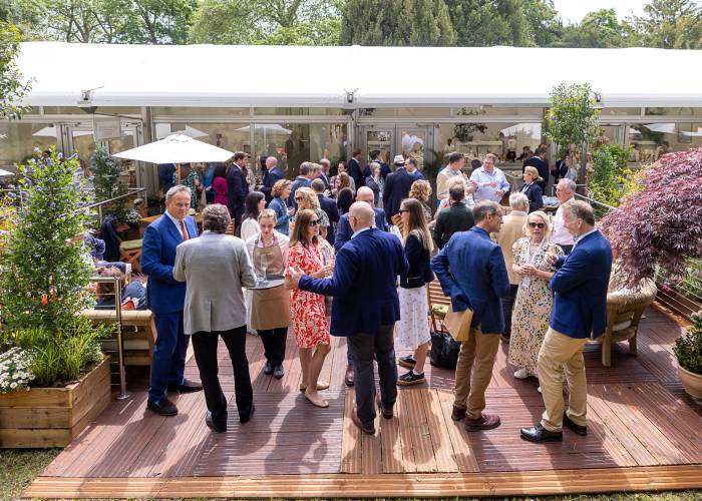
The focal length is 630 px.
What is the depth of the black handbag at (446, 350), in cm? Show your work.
Endpoints: (445, 331), (445, 369)
Actual span: about 35.8 cm
Span in pixels = 369 - 331 = 38 px
Depth = focal length * actual span / span in pixels = 630 * 35.8 / 38 = 593.5 cm
